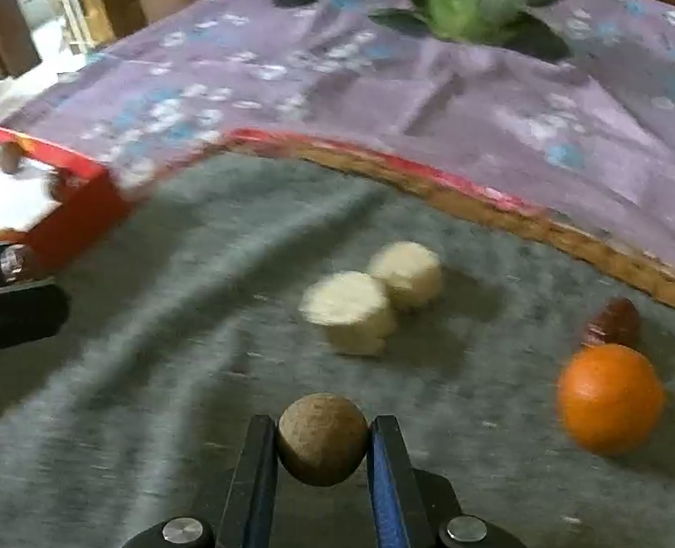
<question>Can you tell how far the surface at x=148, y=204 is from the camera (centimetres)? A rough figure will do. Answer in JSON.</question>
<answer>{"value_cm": 26}</answer>
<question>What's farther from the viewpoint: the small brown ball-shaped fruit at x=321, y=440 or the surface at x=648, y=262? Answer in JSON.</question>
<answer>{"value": "surface at x=648, y=262"}</answer>
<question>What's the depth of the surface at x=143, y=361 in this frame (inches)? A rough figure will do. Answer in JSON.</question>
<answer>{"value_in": 7}</answer>
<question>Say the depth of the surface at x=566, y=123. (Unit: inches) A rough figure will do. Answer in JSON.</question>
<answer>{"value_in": 10}</answer>
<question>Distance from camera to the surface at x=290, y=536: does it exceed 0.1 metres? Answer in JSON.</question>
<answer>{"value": true}</answer>
